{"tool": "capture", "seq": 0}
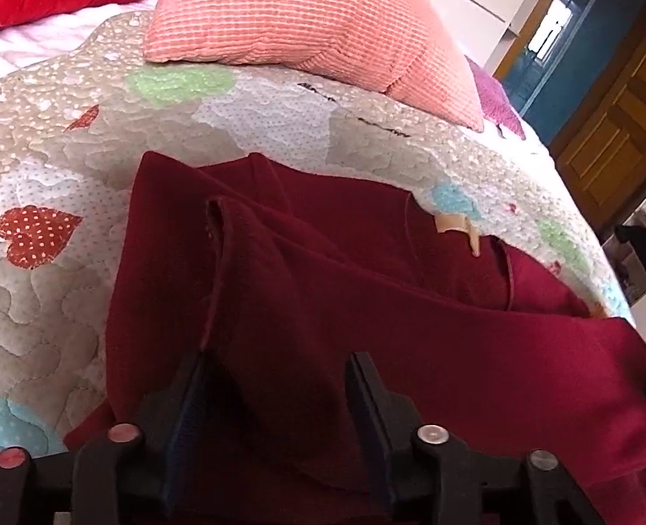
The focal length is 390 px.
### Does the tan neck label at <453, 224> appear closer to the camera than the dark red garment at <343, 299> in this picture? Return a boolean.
false

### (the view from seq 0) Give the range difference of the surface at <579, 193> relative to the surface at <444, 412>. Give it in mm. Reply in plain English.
Around 2129 mm, I think.

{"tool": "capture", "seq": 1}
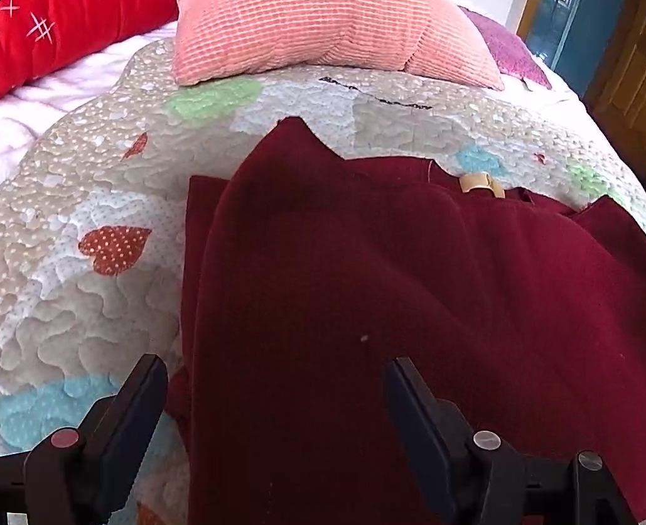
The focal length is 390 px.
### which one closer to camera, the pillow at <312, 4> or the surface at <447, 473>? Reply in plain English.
Pretty sure it's the surface at <447, 473>.

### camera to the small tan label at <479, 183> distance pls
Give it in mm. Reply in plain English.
I'd say 281 mm.

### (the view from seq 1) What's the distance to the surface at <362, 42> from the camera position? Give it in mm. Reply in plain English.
Maybe 369 mm.

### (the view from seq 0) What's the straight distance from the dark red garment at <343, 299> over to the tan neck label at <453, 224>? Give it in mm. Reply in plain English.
roughly 140 mm

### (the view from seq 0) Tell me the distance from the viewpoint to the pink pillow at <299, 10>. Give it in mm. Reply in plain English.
The depth is 290 mm.

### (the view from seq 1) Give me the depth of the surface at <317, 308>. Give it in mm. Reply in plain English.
Looks like 161 mm.

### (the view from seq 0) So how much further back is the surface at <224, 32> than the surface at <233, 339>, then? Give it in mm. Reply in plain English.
The surface at <224, 32> is 153 mm farther back.

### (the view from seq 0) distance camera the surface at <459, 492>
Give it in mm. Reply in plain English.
Around 59 mm.

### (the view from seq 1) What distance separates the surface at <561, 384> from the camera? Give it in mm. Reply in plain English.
Looks like 167 mm.

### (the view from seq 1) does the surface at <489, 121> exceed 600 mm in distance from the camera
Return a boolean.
false

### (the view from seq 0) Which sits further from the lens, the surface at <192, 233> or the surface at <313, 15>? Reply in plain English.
Farther: the surface at <313, 15>

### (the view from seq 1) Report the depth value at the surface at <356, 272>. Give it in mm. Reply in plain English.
175 mm.

